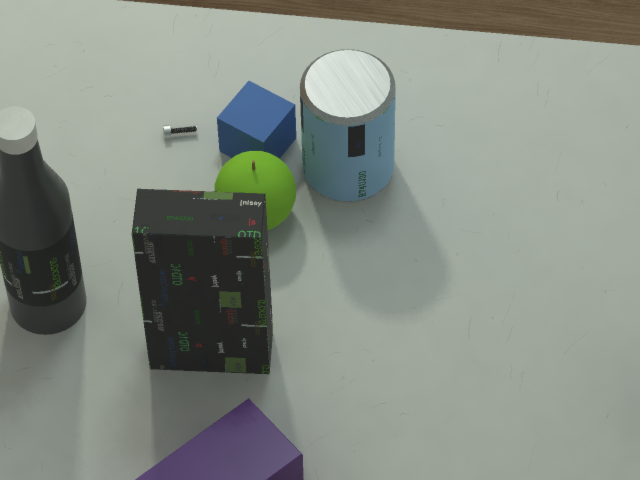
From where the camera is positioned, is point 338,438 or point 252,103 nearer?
point 338,438

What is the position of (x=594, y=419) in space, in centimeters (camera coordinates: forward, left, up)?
(187.8, -20.7, -13.5)

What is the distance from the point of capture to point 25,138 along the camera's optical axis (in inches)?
68.87

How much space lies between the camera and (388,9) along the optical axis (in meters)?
2.959

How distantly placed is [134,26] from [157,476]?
1.518ft

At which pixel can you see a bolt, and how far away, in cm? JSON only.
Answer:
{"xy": [177, 130], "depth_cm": 202.8}

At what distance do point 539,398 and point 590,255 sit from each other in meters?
0.139

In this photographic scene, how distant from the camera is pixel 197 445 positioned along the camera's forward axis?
181.6 cm

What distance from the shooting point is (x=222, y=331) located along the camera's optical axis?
1857 millimetres

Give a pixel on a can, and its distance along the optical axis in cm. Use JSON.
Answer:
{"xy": [348, 125], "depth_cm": 190.7}

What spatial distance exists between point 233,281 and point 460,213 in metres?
0.261

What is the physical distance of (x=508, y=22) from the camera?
294.5cm

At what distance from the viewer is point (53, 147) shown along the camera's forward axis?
6.661 feet

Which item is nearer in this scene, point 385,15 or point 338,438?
point 338,438

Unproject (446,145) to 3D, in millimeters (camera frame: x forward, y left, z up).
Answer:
(2025, -103, 77)

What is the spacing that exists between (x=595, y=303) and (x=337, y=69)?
0.270m

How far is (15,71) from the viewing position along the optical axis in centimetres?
207.5

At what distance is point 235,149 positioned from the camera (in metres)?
2.008

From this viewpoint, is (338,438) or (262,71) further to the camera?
(262,71)
